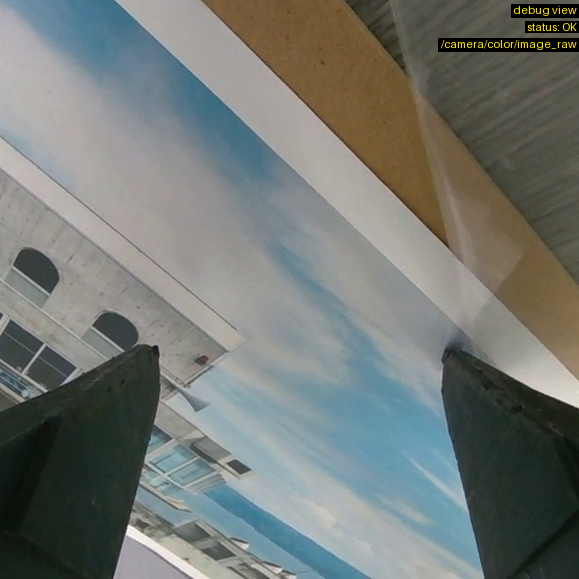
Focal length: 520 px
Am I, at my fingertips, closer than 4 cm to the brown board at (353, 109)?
No.

